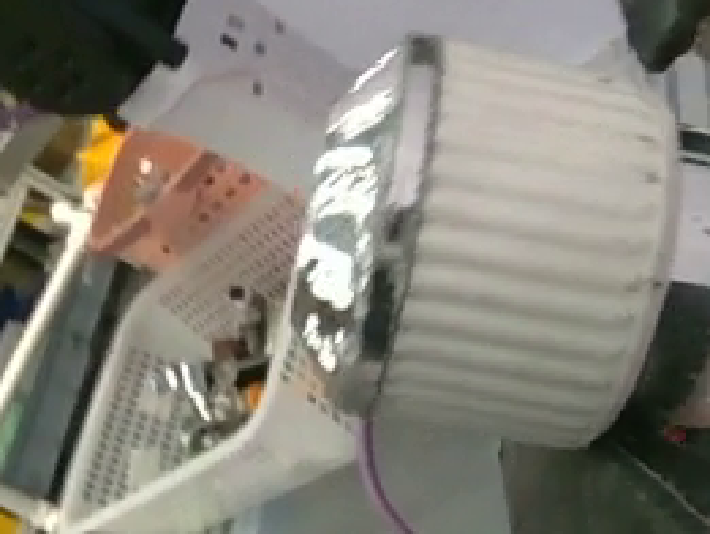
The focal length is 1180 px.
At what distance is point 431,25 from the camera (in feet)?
2.854

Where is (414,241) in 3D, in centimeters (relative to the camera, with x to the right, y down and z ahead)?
(0.5, -0.2, 9.8)

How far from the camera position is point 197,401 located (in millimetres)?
1003

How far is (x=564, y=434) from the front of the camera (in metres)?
0.112

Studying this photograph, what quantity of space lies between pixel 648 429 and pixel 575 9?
773mm

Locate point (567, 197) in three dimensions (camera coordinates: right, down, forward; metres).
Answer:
(0.017, -0.006, 0.100)

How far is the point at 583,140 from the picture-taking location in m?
0.103

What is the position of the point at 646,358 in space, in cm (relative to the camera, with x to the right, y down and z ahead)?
(2.4, 0.8, 10.4)

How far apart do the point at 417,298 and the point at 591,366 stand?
0.054ft

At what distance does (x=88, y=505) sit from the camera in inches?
40.36

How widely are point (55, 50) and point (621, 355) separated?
0.386 meters

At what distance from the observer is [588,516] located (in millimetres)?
116

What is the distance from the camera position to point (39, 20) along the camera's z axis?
0.440 m

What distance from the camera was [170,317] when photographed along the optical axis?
3.612 ft

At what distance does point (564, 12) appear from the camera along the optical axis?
85.4 centimetres

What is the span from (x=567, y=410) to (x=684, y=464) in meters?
0.011
